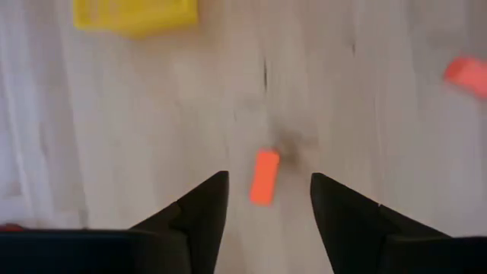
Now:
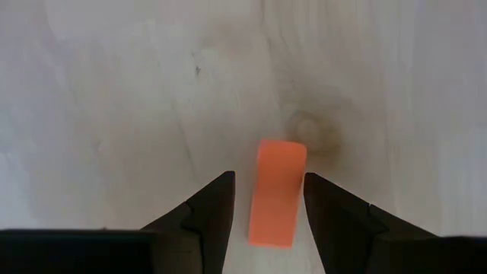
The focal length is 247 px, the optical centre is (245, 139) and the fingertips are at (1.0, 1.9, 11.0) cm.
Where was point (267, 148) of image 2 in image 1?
[262, 157]
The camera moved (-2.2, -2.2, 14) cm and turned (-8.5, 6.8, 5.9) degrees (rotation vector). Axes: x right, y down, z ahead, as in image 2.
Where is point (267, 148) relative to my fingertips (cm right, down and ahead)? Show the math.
Same point in image 1: (262, 157)
Lens distortion: small
With the camera's turn undone = (262, 157) rotated by (8.5, -6.8, -5.9) degrees = (233, 120)
Shift in x = 233 - 267 = -34 px
Pixels from centre = 233 - 245 = -12 px
Depth = (focal length × move right - pixels from centre × move ahead) / shift = (247 × (-2.2) - (-12) × 14) / (-34) = (-543.4 - (-168)) / (-34) = -375.4 / (-34) = 11.0 cm
Right of the camera = (x - centre x) × depth / focal length = (267 - 245) × 11.0 / 247 = 1.0 cm
Down from the camera = (y - centre y) × depth / focal length = (148 - 139) × 11.0 / 247 = 0.4 cm
Offset = (right, down, depth) - fingertips = (1.0, 0.4, 11.0) - (1.0, 1.9, 11.0) = (0.0, -1.5, 0.0) cm
Between the fingers? maybe
